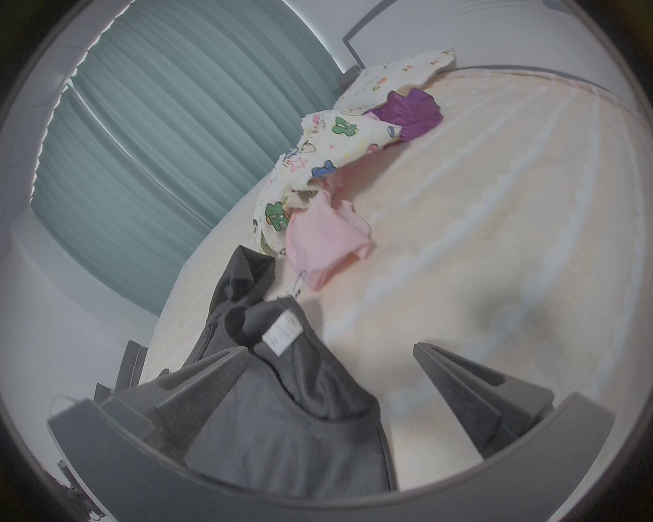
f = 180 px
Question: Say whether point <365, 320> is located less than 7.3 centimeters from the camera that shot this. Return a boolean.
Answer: false

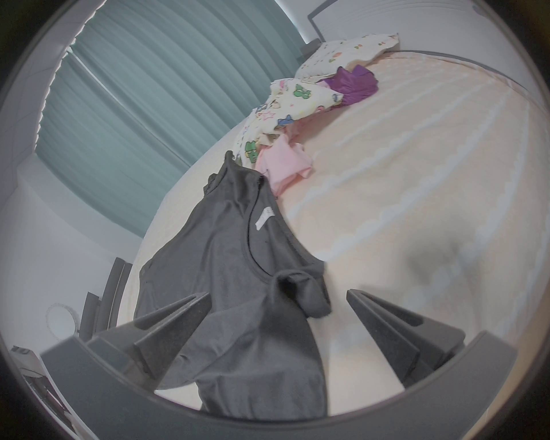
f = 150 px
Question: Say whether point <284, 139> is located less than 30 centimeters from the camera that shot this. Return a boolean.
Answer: true

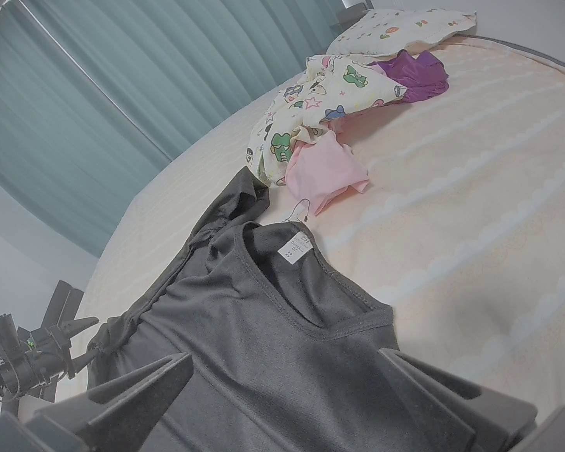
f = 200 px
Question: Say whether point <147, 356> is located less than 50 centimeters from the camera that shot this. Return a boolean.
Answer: true

